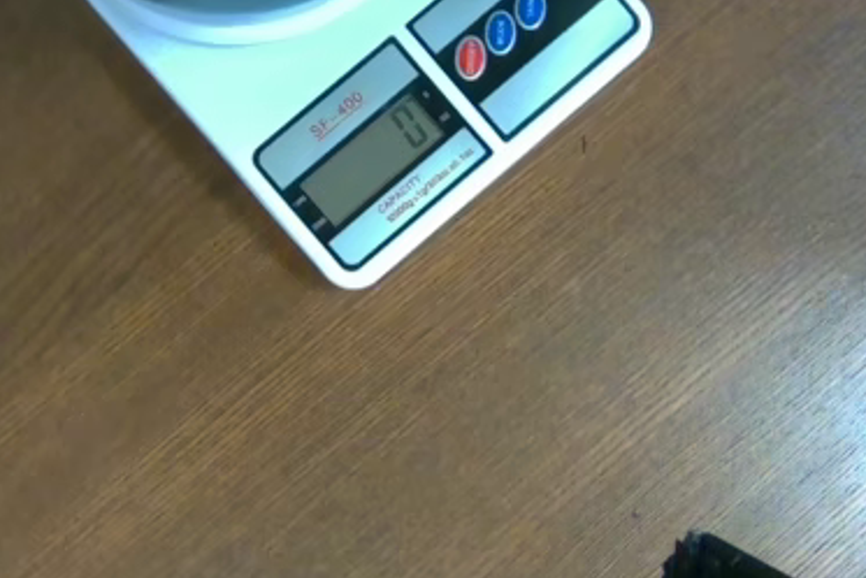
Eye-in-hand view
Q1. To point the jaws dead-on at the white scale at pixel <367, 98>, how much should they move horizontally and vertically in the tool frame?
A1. right: 0.6 inches, up: 0.7 inches

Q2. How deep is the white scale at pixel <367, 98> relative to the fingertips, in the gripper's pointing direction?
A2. 8.0 inches

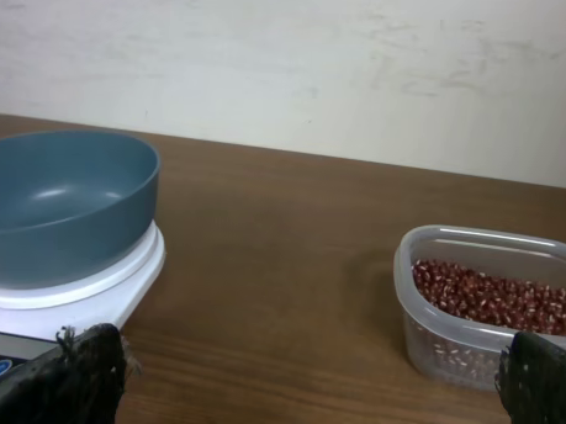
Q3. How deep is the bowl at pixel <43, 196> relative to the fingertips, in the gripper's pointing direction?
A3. 10.3 inches

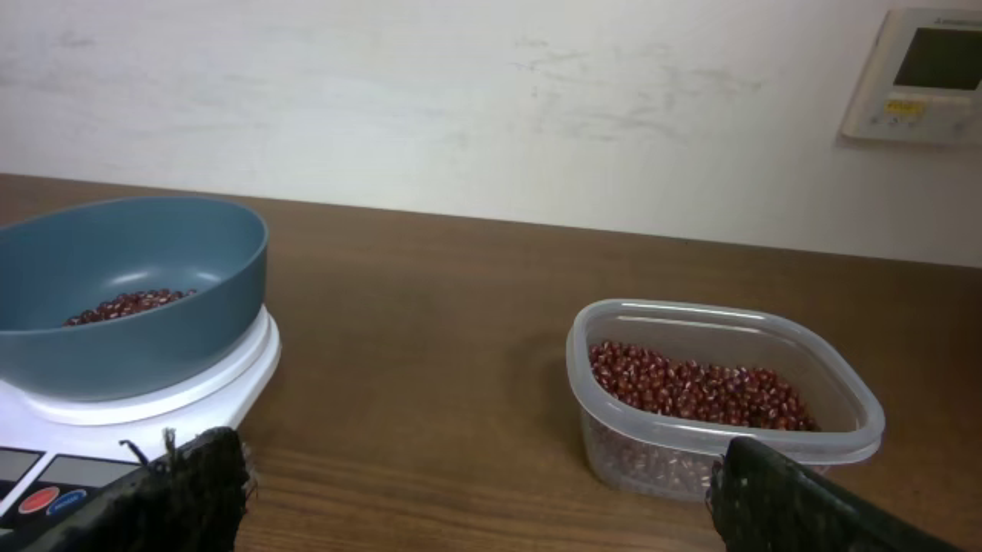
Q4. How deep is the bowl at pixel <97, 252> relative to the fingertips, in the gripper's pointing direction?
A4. 9.8 inches

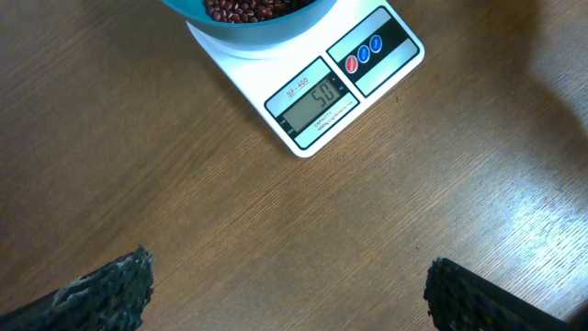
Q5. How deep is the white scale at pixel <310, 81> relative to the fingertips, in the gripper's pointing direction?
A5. 7.9 inches

